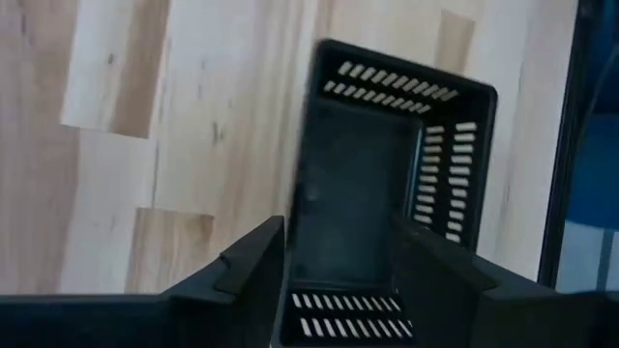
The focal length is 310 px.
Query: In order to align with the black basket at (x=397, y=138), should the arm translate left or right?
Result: right
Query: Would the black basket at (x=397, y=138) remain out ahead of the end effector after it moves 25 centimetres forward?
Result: no
